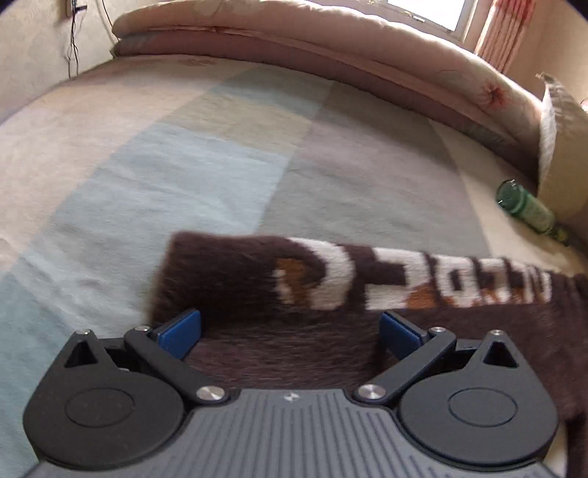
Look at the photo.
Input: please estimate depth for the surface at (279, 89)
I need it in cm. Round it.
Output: 39 cm.
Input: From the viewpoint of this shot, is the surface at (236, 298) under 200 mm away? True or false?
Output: True.
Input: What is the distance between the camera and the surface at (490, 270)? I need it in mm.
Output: 195 mm.
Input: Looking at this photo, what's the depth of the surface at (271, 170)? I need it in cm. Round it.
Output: 23 cm.
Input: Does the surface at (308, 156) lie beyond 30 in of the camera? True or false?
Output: False.
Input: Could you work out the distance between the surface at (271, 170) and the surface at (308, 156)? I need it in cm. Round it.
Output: 5 cm.
